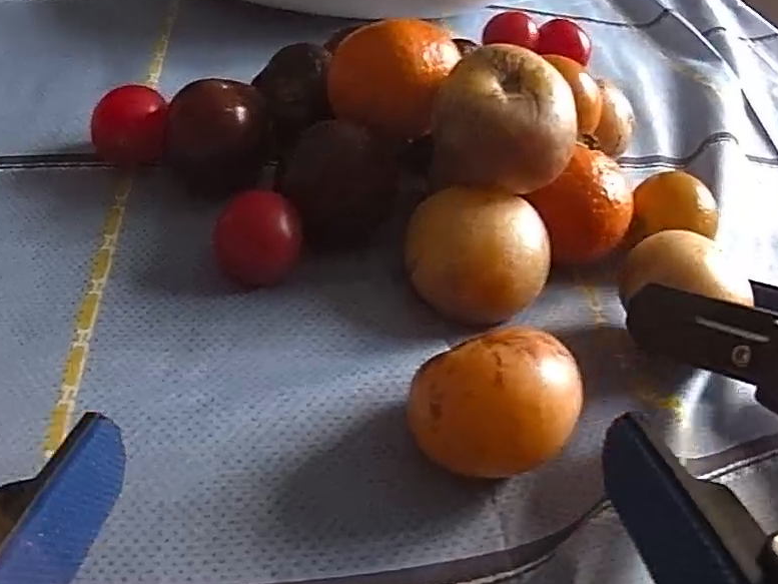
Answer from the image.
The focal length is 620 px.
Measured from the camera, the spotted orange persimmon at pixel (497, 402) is 0.117 m away.
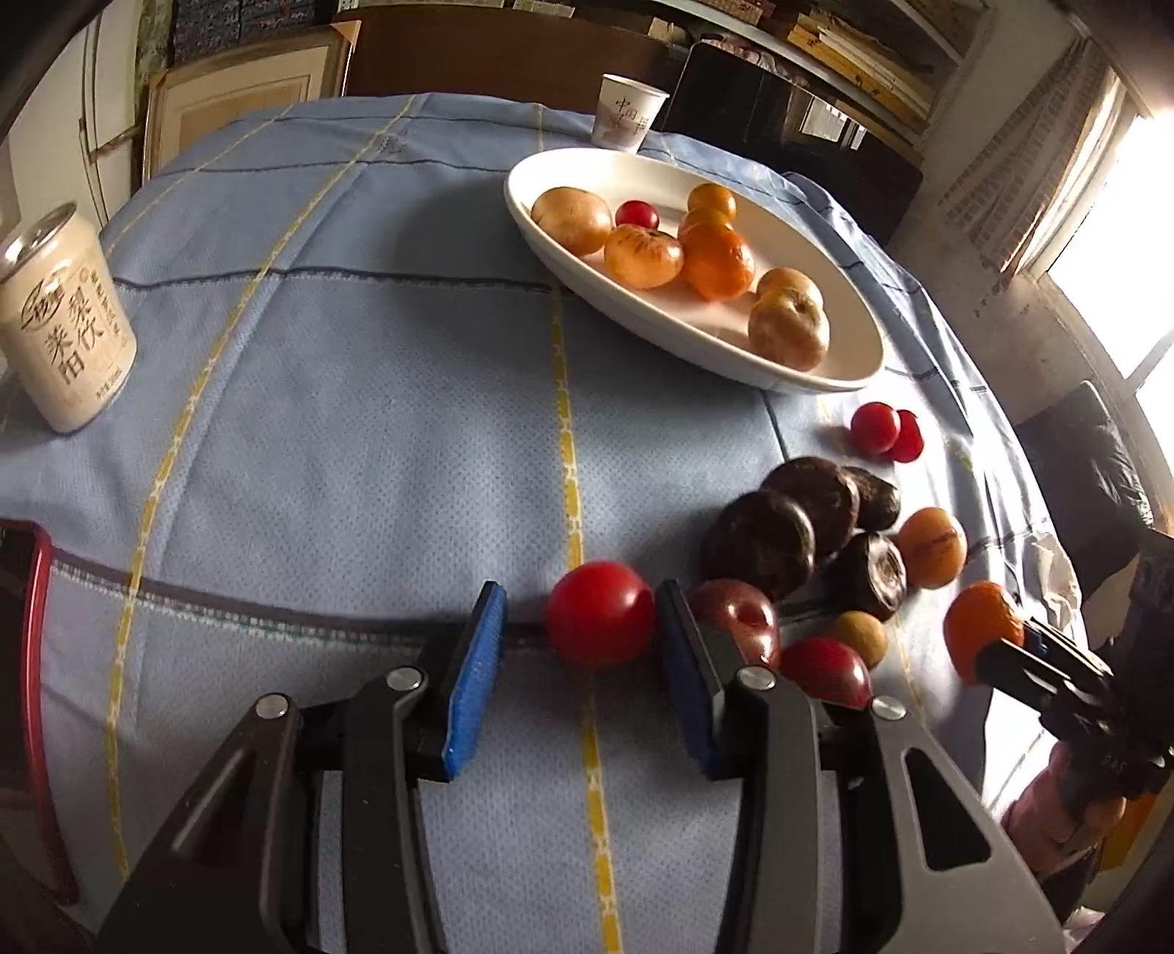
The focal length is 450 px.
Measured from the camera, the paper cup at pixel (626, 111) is 0.337 m away.
